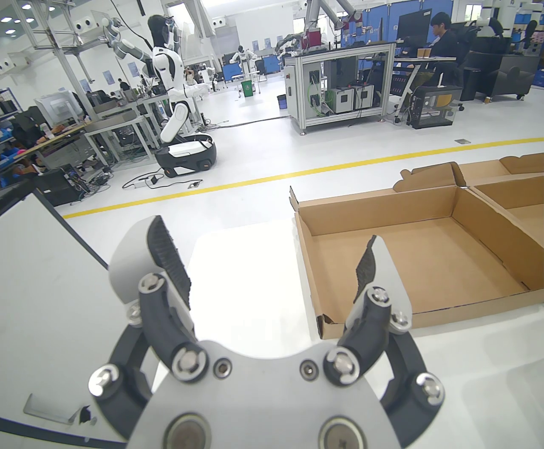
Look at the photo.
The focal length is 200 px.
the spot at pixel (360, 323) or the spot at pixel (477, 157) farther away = The spot at pixel (477, 157).
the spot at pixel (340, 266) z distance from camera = 35 cm.
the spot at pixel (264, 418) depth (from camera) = 5 cm.
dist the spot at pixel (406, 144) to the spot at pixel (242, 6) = 553 cm.
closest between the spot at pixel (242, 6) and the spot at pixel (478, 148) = The spot at pixel (478, 148).
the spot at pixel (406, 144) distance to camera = 214 cm.
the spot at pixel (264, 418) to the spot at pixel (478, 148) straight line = 293 cm.
